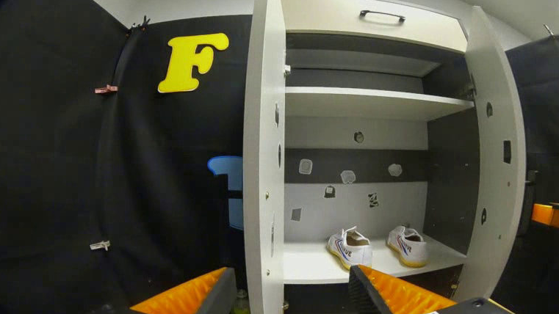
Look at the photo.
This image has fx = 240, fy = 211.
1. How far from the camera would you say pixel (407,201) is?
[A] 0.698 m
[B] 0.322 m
A
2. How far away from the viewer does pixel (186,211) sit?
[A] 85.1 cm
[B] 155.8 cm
A
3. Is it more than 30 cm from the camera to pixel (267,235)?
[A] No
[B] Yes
A
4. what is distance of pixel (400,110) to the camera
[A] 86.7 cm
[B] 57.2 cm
B
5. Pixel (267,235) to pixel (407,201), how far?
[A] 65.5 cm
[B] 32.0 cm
A
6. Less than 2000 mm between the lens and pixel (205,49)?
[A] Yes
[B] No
A
